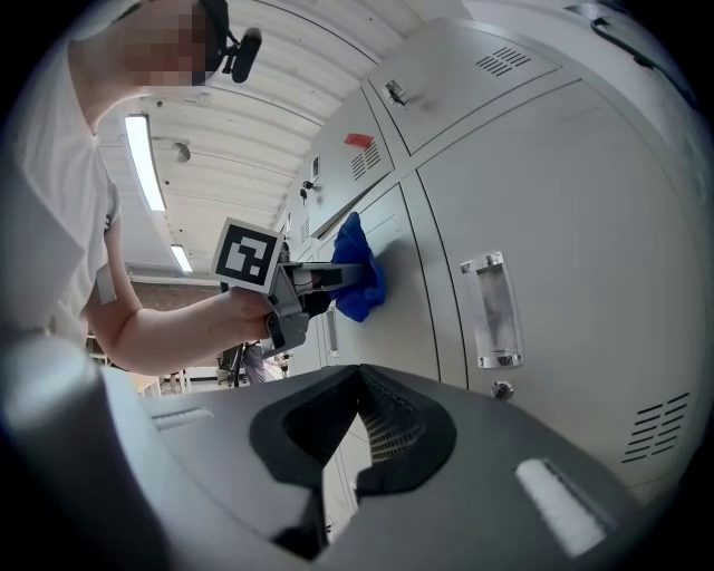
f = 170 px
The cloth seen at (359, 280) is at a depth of 232 millimetres.
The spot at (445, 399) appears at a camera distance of 63 millimetres.
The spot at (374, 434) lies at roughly 84 millimetres from the camera.
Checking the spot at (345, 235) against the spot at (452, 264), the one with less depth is the spot at (452, 264).
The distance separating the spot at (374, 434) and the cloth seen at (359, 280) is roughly 177 millimetres.
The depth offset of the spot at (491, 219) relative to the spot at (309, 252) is -319 millimetres.
